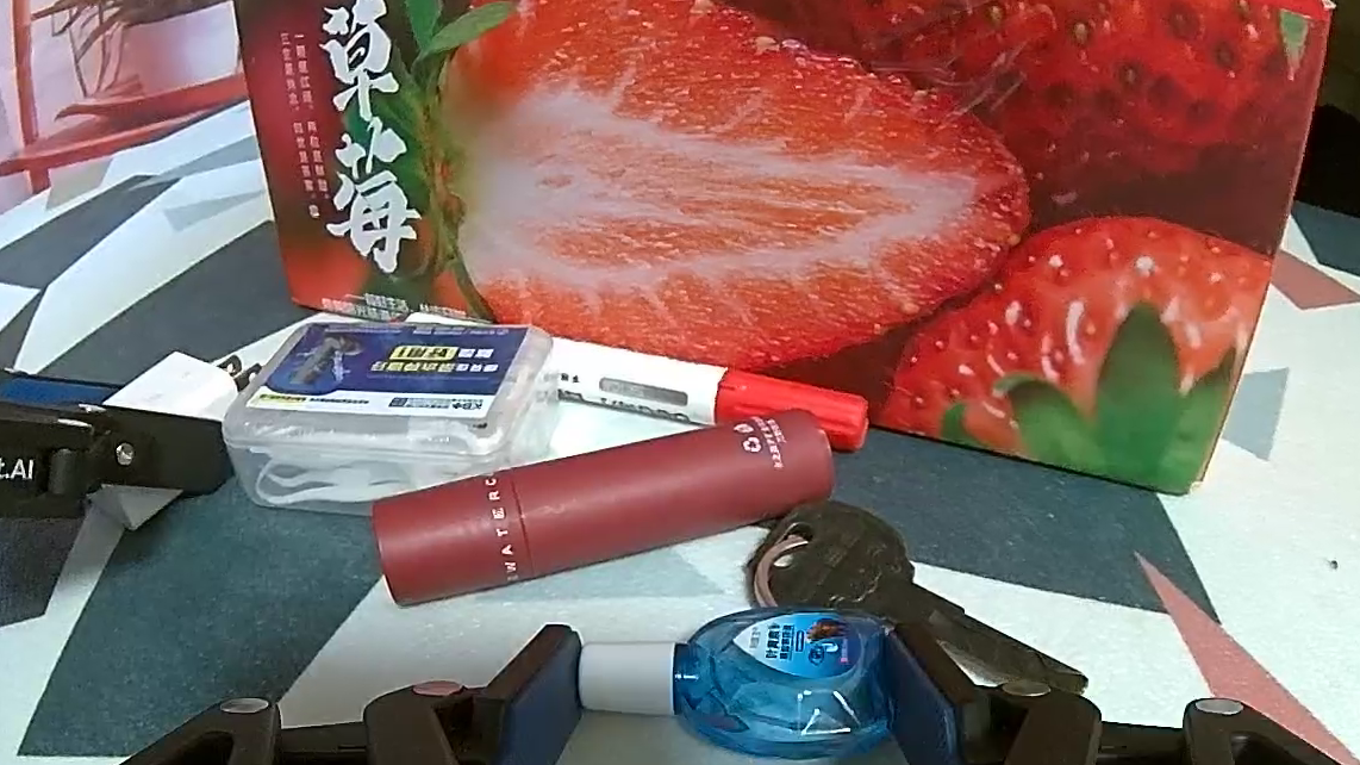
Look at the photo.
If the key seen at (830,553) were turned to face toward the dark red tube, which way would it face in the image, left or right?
left
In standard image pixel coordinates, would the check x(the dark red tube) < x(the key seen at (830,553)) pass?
yes
